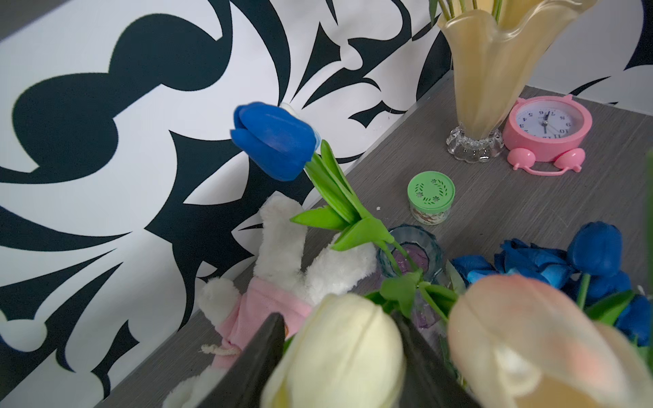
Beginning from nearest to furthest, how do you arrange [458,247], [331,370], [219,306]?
[331,370], [219,306], [458,247]

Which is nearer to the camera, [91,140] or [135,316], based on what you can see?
[91,140]

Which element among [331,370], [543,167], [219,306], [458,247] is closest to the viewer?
[331,370]

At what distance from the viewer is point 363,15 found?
14.59 inches

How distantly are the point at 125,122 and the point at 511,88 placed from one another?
1.534 feet

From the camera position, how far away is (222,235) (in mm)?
393

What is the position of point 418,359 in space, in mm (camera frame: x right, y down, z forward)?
(27, 48, 72)

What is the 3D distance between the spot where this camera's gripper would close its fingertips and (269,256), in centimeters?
23.6

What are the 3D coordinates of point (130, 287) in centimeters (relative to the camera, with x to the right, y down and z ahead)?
(-29.9, 12.7, 33.6)

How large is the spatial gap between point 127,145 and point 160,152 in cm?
3.1

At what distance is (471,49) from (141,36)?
36.0 cm

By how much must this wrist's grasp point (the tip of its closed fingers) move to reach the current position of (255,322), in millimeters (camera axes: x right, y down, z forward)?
(-94, 93, 182)

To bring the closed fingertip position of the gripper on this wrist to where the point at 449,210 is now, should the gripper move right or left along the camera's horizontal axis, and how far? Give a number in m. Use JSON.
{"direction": "right", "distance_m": 0.179}

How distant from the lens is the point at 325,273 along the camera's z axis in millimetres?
299

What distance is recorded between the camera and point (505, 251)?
0.802 feet

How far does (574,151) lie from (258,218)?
0.520 m

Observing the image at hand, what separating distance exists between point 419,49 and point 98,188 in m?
0.582

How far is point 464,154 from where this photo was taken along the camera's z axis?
1.350 ft

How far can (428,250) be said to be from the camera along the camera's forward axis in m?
0.219

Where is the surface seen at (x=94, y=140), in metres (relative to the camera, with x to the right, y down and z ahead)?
(-0.253, -0.055, 0.241)

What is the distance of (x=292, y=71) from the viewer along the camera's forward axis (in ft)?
1.120

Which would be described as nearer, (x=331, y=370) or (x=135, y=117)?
(x=331, y=370)

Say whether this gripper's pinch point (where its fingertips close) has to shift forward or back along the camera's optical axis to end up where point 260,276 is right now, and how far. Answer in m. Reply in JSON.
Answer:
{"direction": "forward", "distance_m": 0.214}

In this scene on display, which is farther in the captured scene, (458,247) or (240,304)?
(458,247)

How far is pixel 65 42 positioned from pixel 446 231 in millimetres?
477

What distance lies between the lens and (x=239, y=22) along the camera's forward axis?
272 millimetres

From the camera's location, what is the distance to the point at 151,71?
244 millimetres
